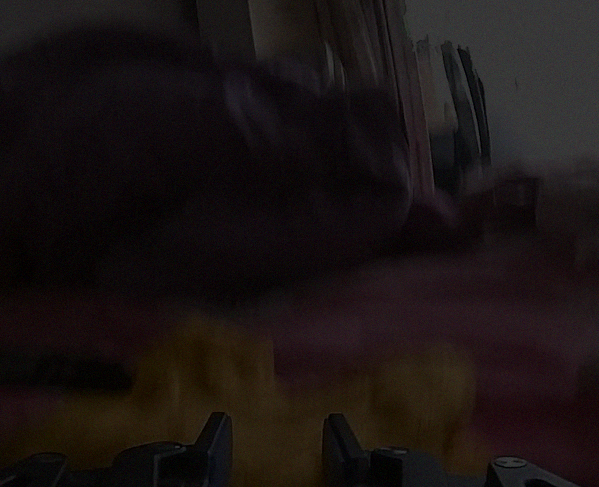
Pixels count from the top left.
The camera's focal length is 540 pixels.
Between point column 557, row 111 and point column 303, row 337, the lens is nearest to point column 303, row 337.
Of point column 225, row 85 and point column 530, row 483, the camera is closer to point column 530, row 483.
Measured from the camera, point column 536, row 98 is 123 inches away.
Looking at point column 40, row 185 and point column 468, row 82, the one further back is point column 468, row 82.
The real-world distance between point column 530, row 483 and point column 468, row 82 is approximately 120 inches.
